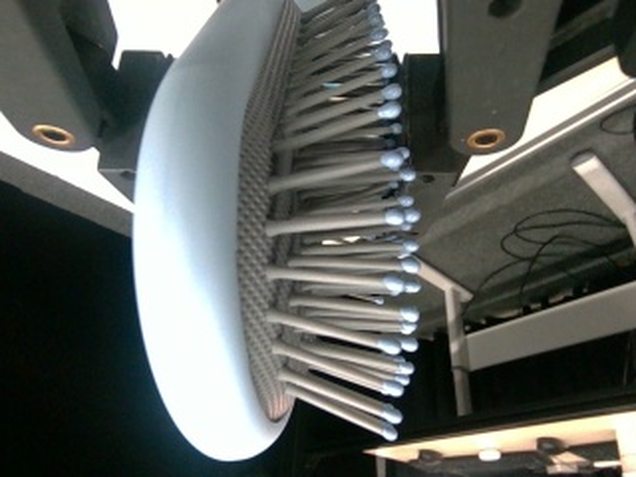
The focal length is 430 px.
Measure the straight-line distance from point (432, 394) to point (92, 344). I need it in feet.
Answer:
5.0
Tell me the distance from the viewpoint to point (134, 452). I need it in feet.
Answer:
3.8
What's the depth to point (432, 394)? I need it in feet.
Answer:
6.7
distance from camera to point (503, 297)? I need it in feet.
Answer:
6.3
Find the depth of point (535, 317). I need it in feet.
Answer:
5.0
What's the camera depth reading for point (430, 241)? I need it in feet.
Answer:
5.4
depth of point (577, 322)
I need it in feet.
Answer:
4.6
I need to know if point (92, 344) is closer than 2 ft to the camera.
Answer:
no
